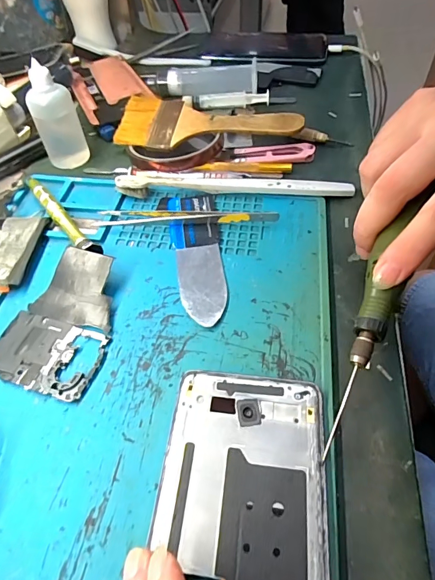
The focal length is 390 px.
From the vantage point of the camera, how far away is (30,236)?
0.276 metres

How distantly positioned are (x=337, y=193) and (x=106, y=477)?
0.801 ft

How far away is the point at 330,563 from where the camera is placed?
0.160 meters

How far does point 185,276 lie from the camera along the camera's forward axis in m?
0.258

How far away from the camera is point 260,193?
30.1 centimetres

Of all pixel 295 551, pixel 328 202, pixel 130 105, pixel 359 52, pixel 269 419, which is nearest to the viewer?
pixel 295 551

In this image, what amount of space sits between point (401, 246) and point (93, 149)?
11.34 inches

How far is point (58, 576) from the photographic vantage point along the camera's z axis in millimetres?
164

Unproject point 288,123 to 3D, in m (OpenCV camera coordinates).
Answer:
(0.060, -0.141, 0.327)

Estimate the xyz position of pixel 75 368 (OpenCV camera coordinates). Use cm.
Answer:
(-8.0, 4.4, 22.0)

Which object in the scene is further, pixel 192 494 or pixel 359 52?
pixel 359 52

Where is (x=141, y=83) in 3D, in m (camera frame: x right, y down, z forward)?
(-0.081, -0.219, 0.406)

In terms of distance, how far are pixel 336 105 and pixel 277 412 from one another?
1.055 ft

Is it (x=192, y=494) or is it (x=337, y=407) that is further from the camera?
(x=337, y=407)

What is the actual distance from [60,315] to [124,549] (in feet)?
0.431

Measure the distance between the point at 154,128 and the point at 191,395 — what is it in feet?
0.812

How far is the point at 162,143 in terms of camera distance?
33.7cm

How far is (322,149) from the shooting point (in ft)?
1.128

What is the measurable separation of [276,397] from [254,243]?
0.379ft

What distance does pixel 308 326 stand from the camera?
9.13 inches

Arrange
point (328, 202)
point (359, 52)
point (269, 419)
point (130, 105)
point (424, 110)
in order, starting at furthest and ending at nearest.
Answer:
point (359, 52) > point (130, 105) > point (328, 202) > point (424, 110) > point (269, 419)

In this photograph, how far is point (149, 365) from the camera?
220 millimetres

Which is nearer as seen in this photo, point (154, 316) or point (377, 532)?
point (377, 532)
